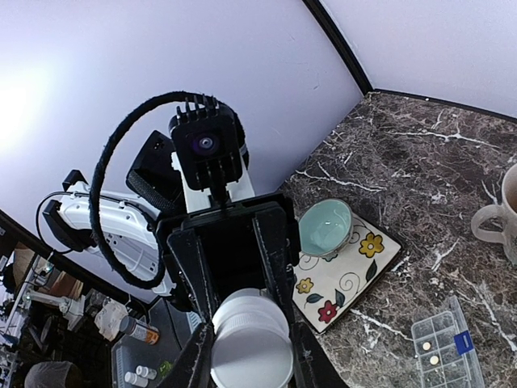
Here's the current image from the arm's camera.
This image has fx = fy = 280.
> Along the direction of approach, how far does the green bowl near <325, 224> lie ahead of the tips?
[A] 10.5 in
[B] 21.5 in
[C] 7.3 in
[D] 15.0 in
[D] 15.0 in
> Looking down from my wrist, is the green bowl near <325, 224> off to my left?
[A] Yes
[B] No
[B] No
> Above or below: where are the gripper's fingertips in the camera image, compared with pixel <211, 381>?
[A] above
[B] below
[A] above
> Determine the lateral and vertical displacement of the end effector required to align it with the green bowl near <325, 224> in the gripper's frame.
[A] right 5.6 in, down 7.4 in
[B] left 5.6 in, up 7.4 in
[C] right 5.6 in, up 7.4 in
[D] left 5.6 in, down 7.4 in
[A] right 5.6 in, down 7.4 in
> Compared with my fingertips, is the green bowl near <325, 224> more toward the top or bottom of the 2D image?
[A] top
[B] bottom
[A] top
